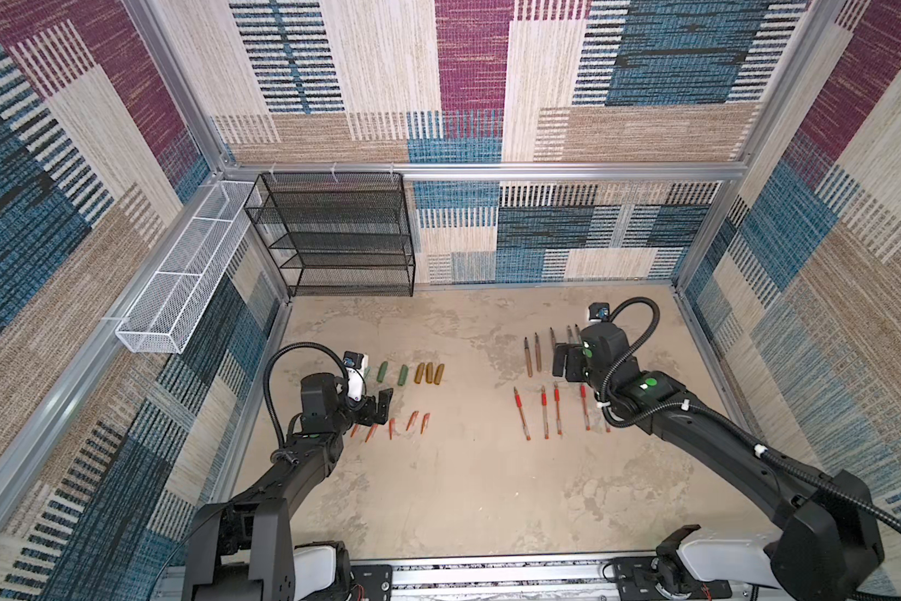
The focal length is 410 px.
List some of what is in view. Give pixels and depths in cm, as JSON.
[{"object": "white wire mesh basket", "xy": [163, 315], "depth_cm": 71.9}, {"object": "black wire mesh shelf", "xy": [330, 234], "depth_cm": 111.3}]
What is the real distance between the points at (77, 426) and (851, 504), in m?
0.960
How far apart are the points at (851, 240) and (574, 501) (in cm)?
68.0
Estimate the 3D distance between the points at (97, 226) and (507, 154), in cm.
77.3
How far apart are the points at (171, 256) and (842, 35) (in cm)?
124.4
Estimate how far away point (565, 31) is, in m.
0.756
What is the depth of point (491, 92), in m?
0.837
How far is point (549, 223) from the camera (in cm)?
110.8
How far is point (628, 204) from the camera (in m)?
1.065
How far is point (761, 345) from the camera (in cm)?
93.9
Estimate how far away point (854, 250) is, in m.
0.700
